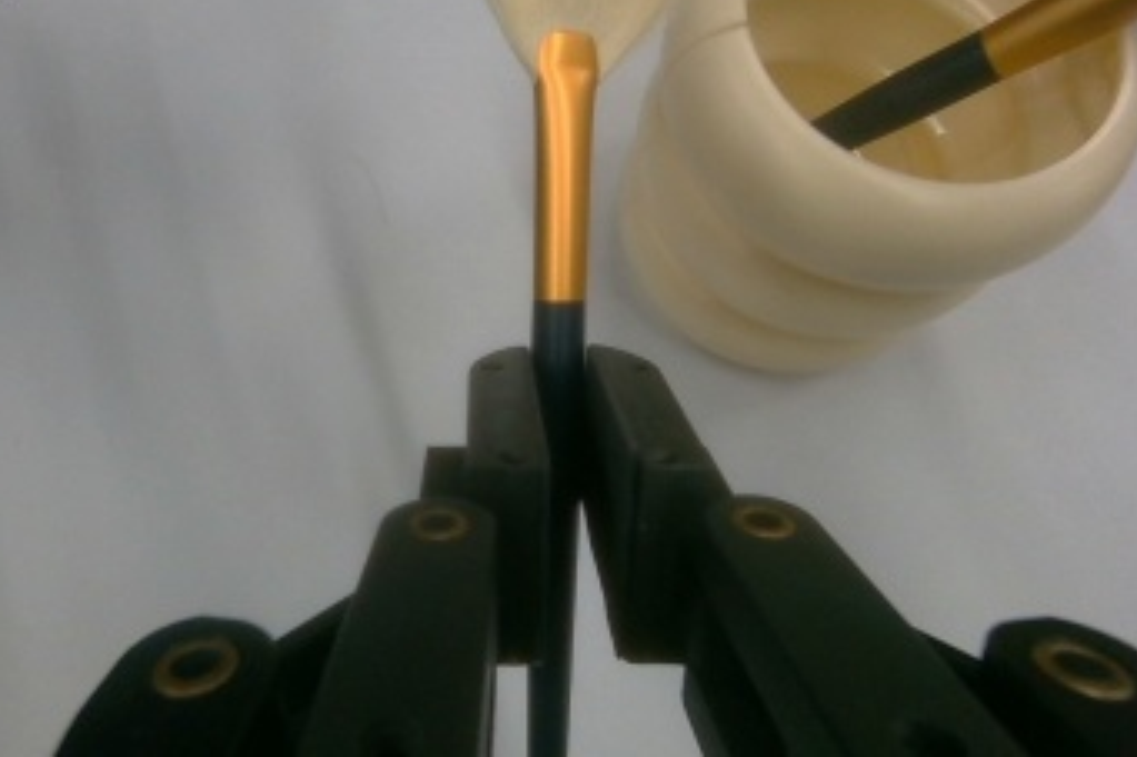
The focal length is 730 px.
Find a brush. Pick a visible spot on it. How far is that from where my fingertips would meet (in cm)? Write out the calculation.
Where the fingertips would meet: at (546, 398), depth ≈ 11.2 cm
Brush: at (981, 55), depth ≈ 15.9 cm
Forward = object depth - fingertip depth = 15.9 - 11.2 = 4.7 cm
Right of the fingertips ≈ 10.0 cm
Down from the fingertips ≈ -7.3 cm
Total distance = sqrt(forward^2 + right^2 + down^2) = sqrt(4.7^2 + 10.0^2 + (-7.3)^2) = 13.2 cm
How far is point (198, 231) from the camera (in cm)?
24.5
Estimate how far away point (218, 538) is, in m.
0.217
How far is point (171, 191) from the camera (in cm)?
24.9
